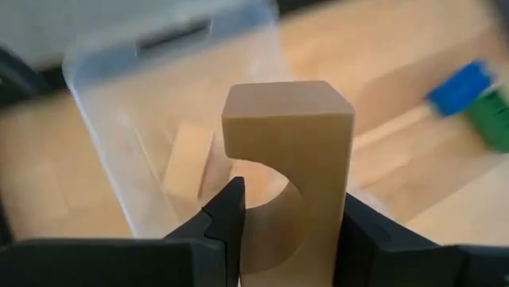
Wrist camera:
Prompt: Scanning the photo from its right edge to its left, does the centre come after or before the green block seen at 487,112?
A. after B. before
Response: A

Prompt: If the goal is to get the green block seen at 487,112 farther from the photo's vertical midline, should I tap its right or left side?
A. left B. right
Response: A

